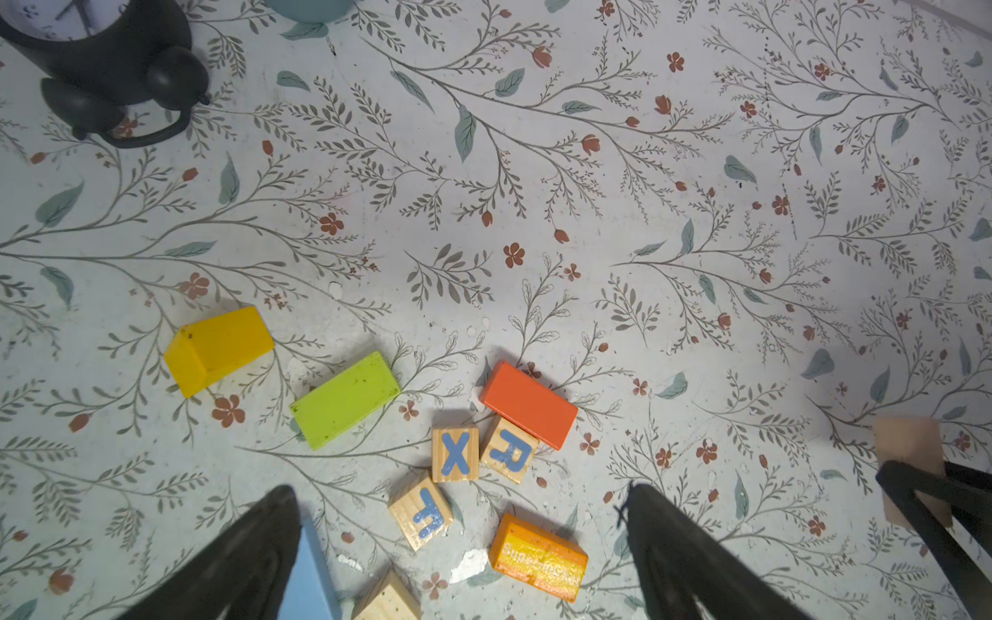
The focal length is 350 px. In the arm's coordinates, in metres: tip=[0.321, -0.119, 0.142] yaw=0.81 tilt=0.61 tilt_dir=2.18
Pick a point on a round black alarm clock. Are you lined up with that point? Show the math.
Round black alarm clock: at (111, 48)
Spot straight below the gripper: (435, 416)
Gap right in the image ≈ -0.182 m
Gap up in the image ≈ 0.198 m
Image right, in the arm's axes = (cos(yaw), sin(yaw)) = (cos(0.81), sin(0.81)) = (0.689, 0.724)
Image up, in the arm's axes = (-sin(yaw), cos(yaw)) = (-0.724, 0.689)
Move = gap right · image right + gap up · image up = -0.182 · (0.689, 0.724) + 0.198 · (-0.724, 0.689) = (-0.269, 0.005) m
Goal = tip + move = (0.321, -0.119) + (-0.269, 0.005) = (0.052, -0.114) m
Length of the move = √((-0.269)² + 0.005²) = 0.269 m
Lined up (within 0.02 m)? 0.269 ≥ 0.02, so no
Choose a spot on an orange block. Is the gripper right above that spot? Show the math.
Orange block: at (514, 394)
Spot straight below the gripper: (435, 416)
Gap right in the image ≈ 0.051 m
Gap up in the image ≈ 0.014 m
Image right, in the arm's axes = (cos(yaw), sin(yaw)) = (cos(0.81), sin(0.81)) = (0.689, 0.724)
Image up, in the arm's axes = (-sin(yaw), cos(yaw)) = (-0.724, 0.689)
Move = gap right · image right + gap up · image up = 0.051 · (0.689, 0.724) + 0.014 · (-0.724, 0.689) = (0.025, 0.047) m
Goal = tip + move = (0.321, -0.119) + (0.025, 0.047) = (0.346, -0.072) m
Length of the move = √(0.025² + 0.047²) = 0.053 m
Lined up (within 0.02 m)? 0.053 ≥ 0.02, so no
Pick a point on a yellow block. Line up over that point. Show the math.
Yellow block: at (222, 343)
Spot straight below the gripper: (435, 416)
Gap right in the image ≈ -0.123 m
Gap up in the image ≈ 0.045 m
Image right, in the arm's axes = (cos(yaw), sin(yaw)) = (cos(0.81), sin(0.81)) = (0.689, 0.724)
Image up, in the arm's axes = (-sin(yaw), cos(yaw)) = (-0.724, 0.689)
Move = gap right · image right + gap up · image up = -0.123 · (0.689, 0.724) + 0.045 · (-0.724, 0.689) = (-0.117, -0.058) m
Goal = tip + move = (0.321, -0.119) + (-0.117, -0.058) = (0.204, -0.177) m
Length of the move = √((-0.117)² + (-0.058)²) = 0.131 m
Lined up to begin with (within 0.02 m)? 0.131 ≥ 0.02, so no
